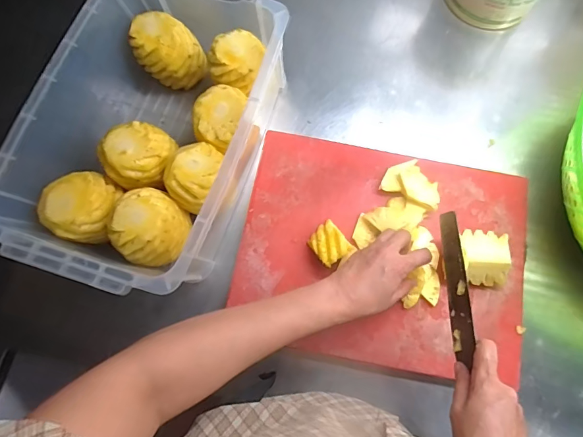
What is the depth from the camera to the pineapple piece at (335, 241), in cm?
54.5
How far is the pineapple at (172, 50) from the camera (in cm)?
58.8
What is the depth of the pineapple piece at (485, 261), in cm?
55.1
